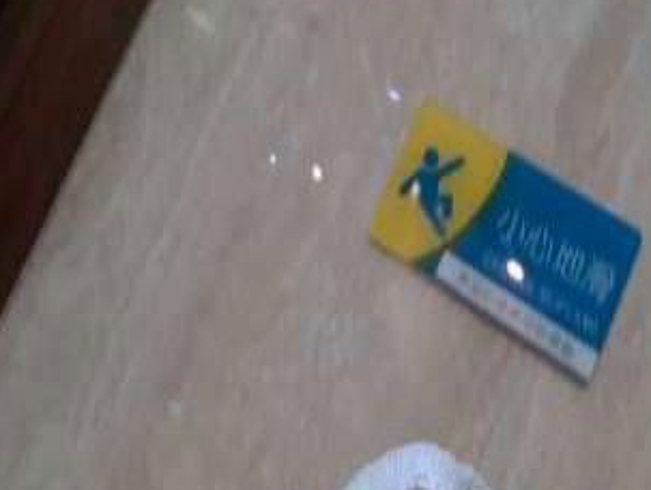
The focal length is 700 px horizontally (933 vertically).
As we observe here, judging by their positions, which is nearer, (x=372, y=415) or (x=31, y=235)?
(x=372, y=415)

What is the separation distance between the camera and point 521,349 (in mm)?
319

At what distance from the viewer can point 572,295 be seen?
0.317 meters

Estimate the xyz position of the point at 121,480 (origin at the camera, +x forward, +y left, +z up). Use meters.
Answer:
(0.355, 0.099, -0.087)

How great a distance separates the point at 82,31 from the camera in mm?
386

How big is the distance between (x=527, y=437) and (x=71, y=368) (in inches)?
9.07

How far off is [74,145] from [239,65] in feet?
0.301

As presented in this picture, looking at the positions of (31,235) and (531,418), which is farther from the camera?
(31,235)

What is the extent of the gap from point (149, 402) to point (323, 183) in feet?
0.392

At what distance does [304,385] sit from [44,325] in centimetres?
14.3

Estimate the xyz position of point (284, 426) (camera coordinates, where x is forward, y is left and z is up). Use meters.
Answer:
(0.340, 0.019, -0.066)

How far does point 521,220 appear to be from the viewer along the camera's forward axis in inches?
13.00

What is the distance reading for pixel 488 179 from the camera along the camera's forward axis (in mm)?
338

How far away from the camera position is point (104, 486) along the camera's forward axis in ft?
1.170

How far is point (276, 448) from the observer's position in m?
0.339

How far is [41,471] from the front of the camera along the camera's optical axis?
1.202 ft

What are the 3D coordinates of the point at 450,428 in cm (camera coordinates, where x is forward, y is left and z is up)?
(32.0, -5.8, -6.4)

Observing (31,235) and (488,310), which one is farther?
(31,235)

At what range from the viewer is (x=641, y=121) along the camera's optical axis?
325mm

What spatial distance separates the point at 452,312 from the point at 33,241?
0.220m

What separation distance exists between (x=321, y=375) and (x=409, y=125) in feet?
0.339
